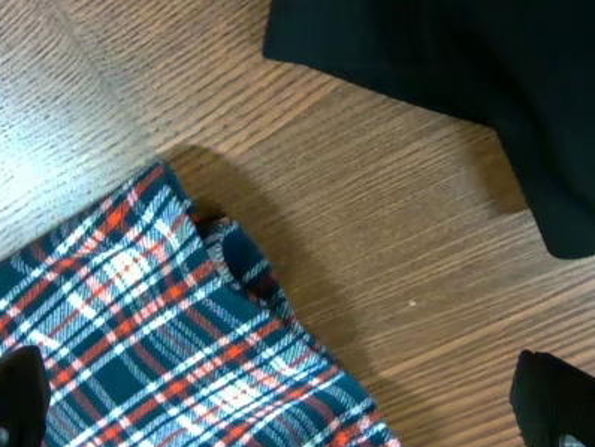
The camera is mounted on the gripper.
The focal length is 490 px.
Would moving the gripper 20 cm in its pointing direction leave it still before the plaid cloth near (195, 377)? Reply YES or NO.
NO.

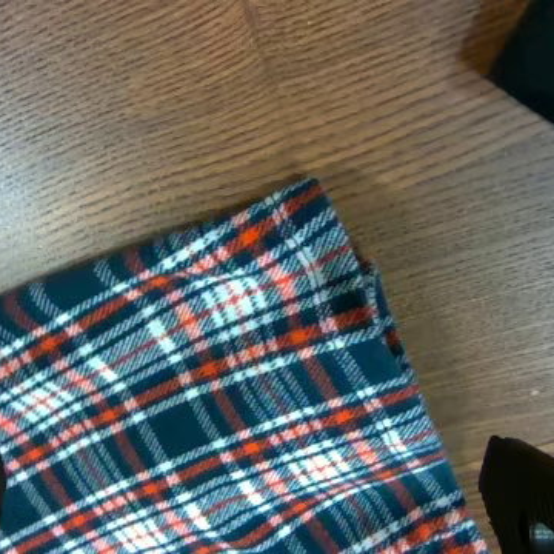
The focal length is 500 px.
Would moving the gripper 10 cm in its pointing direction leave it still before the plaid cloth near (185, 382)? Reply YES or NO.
NO.

